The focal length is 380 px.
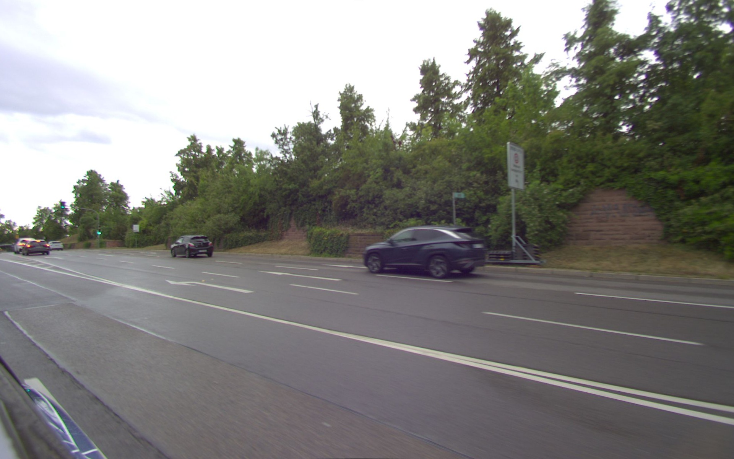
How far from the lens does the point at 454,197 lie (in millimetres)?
15822

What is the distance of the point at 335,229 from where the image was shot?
67.9 feet

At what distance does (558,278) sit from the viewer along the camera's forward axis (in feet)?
33.9

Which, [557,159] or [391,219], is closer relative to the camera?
[557,159]

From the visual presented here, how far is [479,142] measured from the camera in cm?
1722

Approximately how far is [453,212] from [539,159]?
12.6 feet

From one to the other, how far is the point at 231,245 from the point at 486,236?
22881 millimetres

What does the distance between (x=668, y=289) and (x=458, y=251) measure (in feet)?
16.1

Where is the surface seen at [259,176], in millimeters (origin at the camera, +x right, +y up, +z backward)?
(-7581, 3763, -28350)

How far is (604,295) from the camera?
7.83 m

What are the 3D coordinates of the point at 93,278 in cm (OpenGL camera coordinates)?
(-905, -165, -1291)

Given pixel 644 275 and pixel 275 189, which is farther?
pixel 275 189

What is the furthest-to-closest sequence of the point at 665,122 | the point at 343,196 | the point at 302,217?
the point at 302,217 → the point at 343,196 → the point at 665,122

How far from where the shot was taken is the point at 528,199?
14446 millimetres

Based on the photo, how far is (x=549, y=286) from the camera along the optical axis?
8.91 m

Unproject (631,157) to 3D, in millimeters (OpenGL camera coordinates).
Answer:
(9509, 2407, -13426)

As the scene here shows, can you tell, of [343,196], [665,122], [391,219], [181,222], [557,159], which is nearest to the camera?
[665,122]

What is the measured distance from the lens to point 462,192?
52.6 feet

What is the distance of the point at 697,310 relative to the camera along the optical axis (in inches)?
243

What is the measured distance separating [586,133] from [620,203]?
10.6 feet

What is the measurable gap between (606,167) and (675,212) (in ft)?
8.38

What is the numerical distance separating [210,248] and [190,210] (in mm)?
12246

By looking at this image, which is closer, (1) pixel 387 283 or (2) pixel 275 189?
(1) pixel 387 283
